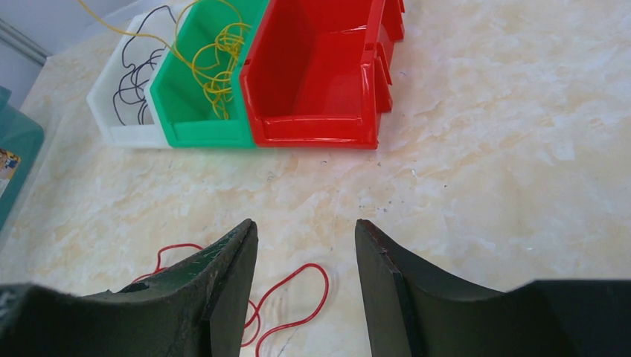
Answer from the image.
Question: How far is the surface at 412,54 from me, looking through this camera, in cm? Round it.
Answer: Depth: 32 cm.

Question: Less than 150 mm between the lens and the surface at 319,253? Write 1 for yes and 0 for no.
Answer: 0

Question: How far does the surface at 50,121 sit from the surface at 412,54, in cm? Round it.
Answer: About 66 cm apart.

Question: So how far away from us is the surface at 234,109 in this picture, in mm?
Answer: It's 390 mm away.

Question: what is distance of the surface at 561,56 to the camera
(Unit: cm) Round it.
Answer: Its depth is about 26 cm.

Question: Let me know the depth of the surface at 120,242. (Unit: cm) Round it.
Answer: About 38 cm.

